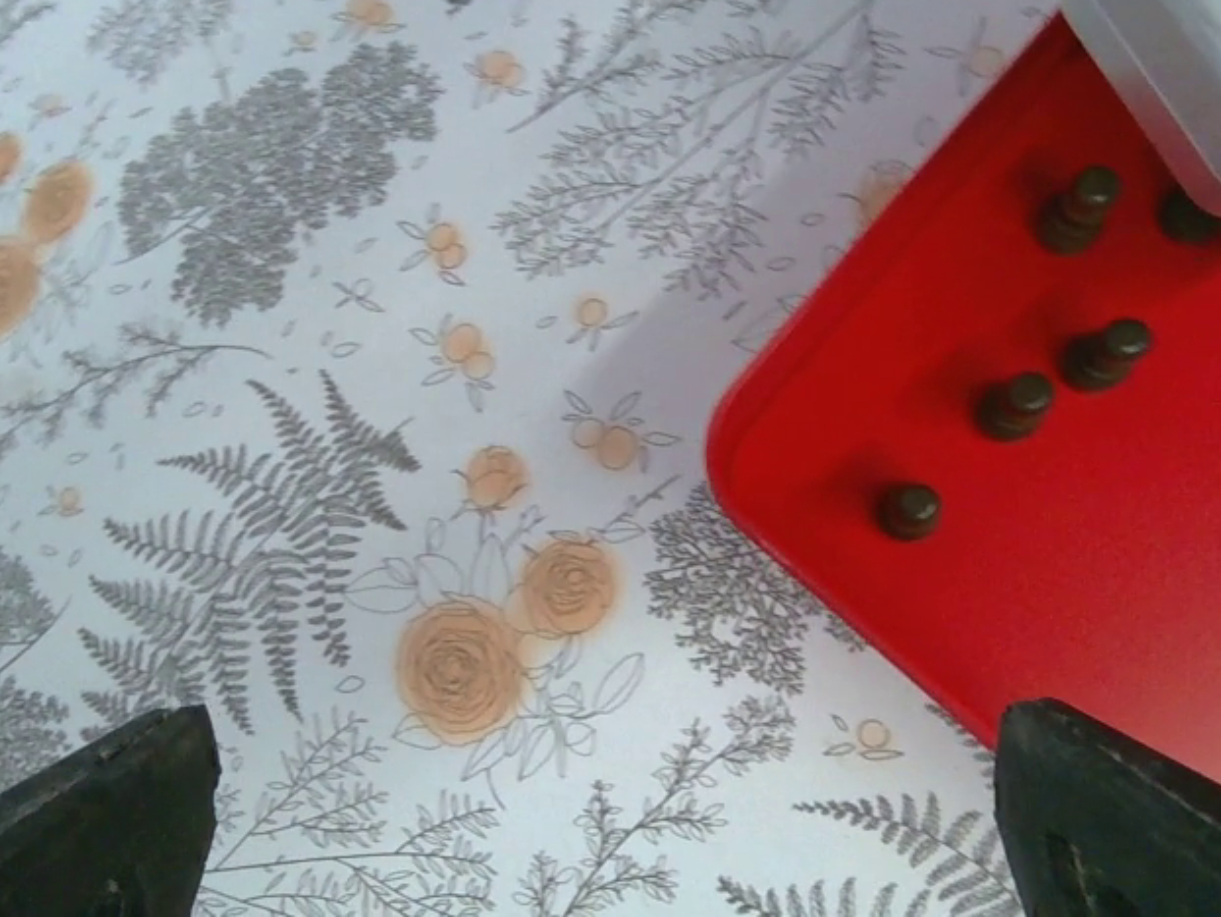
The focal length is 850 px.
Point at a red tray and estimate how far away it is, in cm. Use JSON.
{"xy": [1155, 574], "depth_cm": 20.6}
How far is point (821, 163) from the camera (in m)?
0.25
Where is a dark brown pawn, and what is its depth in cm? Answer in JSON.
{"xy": [1017, 401], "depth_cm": 20.1}
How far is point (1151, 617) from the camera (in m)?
0.20
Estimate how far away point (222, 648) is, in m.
0.27
